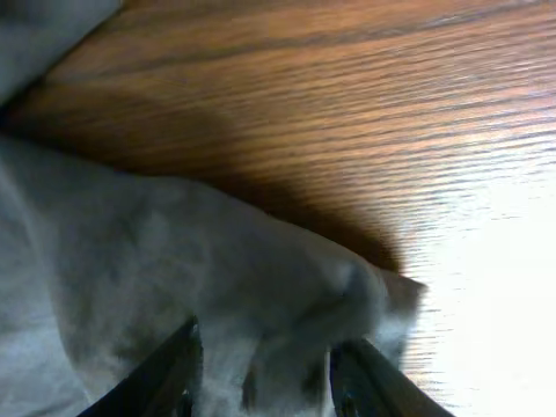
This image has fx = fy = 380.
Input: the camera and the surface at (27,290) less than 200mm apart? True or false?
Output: true
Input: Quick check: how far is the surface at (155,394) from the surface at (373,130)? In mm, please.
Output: 76mm
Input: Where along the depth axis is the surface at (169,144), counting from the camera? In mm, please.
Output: 103mm
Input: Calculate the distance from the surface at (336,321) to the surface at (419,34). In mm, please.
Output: 71mm
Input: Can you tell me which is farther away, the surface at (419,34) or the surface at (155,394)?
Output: the surface at (419,34)
